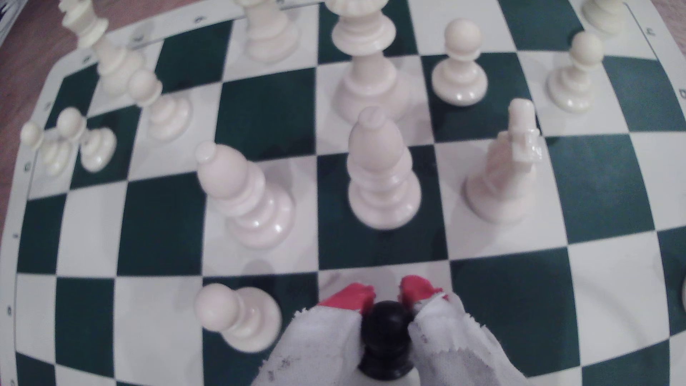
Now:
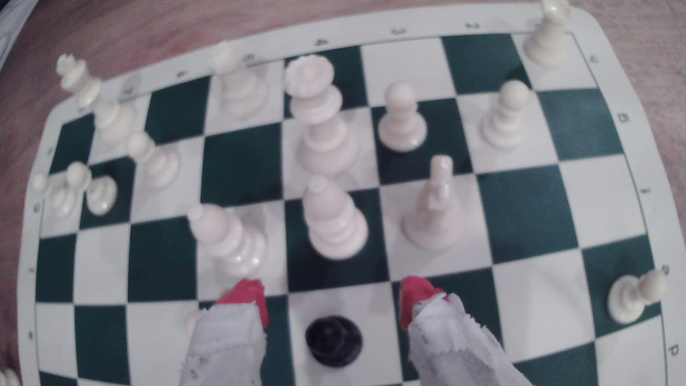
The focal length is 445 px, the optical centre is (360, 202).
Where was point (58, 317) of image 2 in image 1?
[39, 291]
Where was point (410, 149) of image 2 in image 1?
[469, 102]
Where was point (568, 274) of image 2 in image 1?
[645, 259]
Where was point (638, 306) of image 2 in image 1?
out of view
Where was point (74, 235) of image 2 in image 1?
[64, 195]
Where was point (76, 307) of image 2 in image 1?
[59, 279]
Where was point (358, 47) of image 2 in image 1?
out of view
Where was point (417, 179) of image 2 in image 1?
[480, 138]
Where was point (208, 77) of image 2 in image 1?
[230, 21]
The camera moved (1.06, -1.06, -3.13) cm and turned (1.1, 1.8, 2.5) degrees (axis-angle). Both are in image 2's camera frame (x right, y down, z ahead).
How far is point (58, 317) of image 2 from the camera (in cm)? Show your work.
Match in image 1: (39, 291)
Lens distortion: too large to triangulate
Depth by eye ≈ 15.8 cm
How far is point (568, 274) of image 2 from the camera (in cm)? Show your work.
Match in image 1: (645, 259)
Lens distortion: too large to triangulate
Depth by eye ≈ 14.6 cm
